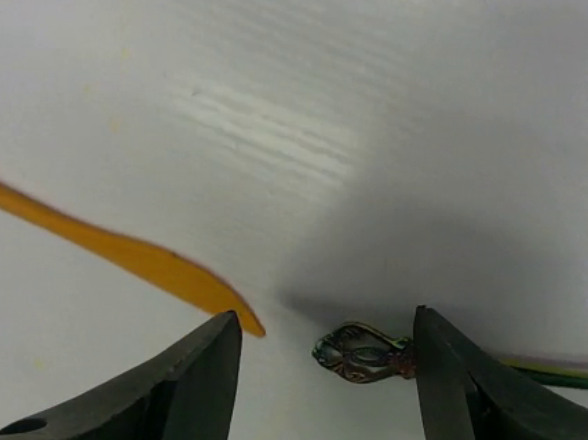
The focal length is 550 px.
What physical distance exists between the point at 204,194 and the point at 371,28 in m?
0.067

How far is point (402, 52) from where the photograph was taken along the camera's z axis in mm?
125

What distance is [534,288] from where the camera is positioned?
5.16 inches

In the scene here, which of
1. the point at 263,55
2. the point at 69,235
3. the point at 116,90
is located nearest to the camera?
the point at 263,55

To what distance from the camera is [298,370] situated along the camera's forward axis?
0.171 metres

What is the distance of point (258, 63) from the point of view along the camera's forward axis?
14.1 cm

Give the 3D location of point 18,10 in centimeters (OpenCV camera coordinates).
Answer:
(-7.8, -5.9, 16.4)

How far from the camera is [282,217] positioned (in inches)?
6.05

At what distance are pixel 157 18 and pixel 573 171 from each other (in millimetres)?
110

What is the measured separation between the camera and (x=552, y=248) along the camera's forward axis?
0.414ft

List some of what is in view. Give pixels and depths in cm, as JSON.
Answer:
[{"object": "spoon", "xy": [364, 356], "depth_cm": 15.8}]

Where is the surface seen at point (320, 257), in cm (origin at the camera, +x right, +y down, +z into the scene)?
(0.8, 1.1, 15.3)

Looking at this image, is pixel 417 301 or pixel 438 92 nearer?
pixel 438 92

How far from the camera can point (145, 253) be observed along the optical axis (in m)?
0.179

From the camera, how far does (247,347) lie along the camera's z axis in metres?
0.176

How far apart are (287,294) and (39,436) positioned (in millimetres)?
100

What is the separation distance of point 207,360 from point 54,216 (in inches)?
4.01

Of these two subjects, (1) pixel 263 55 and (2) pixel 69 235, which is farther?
(2) pixel 69 235
